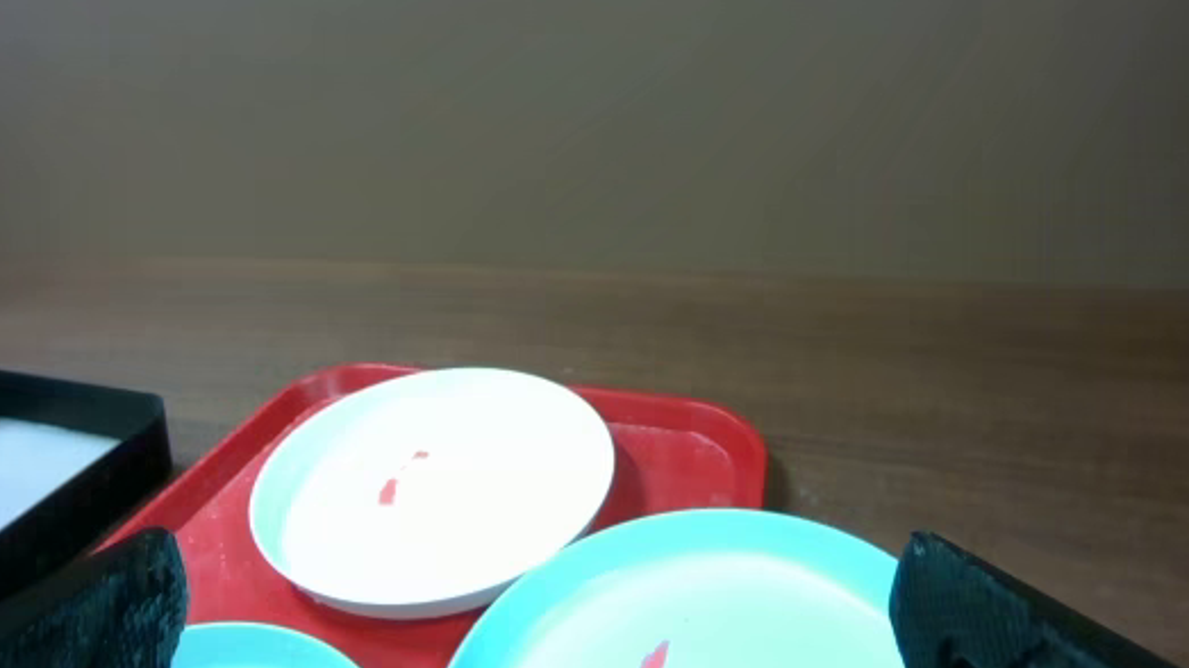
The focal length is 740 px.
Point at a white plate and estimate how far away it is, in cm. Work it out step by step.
Position in the image: (433, 487)
Endpoints: (263, 550), (608, 435)
Apparent span = √((608 - 263)² + (550 - 435)²) = 364 px
True span ≈ 17.8 cm
Depth = focal length · true span / apparent span = 740 · 17.8 / 364 = 36.2 cm
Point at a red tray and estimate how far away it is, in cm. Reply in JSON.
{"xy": [689, 446], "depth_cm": 40.9}
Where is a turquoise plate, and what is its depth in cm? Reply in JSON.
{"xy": [699, 607], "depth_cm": 30.2}
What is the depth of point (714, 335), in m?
0.53
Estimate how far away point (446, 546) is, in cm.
35.1
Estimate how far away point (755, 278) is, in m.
0.61
